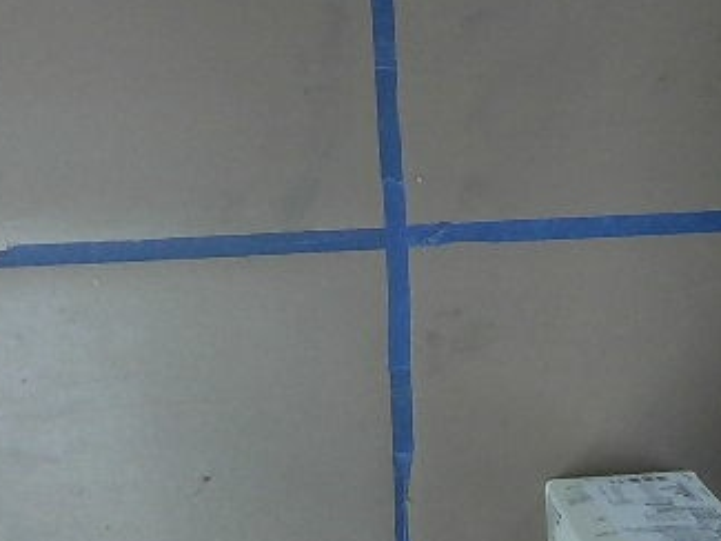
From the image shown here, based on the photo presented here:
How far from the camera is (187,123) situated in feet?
1.53

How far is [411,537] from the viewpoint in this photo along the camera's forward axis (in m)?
0.49

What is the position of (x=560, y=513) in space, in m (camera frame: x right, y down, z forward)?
(0.088, 0.108, 0.456)

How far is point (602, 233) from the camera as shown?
47.1 centimetres

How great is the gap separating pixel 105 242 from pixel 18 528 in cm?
14.3

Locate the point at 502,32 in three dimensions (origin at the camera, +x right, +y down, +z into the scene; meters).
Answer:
(0.064, -0.107, 0.459)

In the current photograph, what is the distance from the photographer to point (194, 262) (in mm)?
476

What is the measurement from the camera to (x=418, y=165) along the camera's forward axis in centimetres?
46.8

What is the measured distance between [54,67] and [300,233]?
132 mm

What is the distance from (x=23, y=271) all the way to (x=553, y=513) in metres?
0.27

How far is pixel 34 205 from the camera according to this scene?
0.47 meters

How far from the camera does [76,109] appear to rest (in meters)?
0.47

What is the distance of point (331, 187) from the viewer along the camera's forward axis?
47.0 cm

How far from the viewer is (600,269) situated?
1.552 feet

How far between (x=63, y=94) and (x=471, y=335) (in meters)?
0.21

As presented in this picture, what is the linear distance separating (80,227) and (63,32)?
0.09 metres

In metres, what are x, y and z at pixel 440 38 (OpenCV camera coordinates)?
(0.036, -0.104, 0.460)
